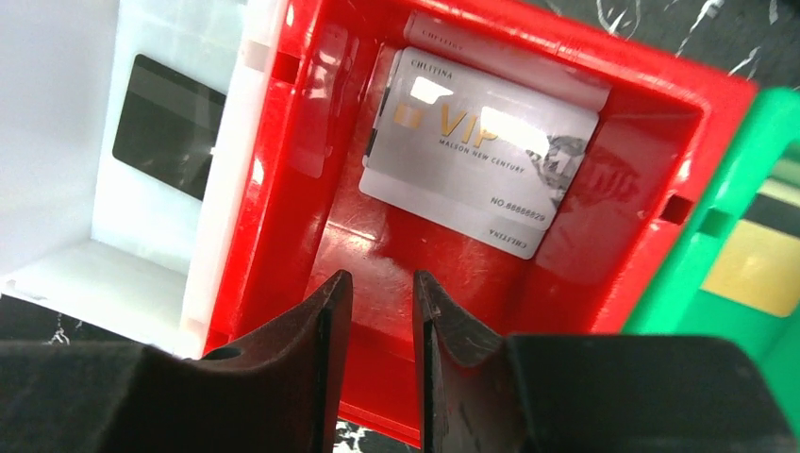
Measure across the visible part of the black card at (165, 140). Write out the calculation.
Physical size ≈ 5.4 cm
Endpoints: (156, 179), (181, 73)
Size in the image = sqrt((181 - 156)^2 + (179 - 73)^2) = 109 px
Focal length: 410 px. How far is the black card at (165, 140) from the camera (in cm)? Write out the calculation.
Depth = focal length * physical size / size in the image = 410 * 5.4 / 109 = 20.3 cm
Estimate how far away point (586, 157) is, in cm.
17.3
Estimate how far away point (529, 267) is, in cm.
19.0
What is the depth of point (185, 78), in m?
0.191
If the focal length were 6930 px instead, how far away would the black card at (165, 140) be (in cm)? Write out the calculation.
Depth = focal length * physical size / size in the image = 6930 * 5.4 / 109 = 343.3 cm
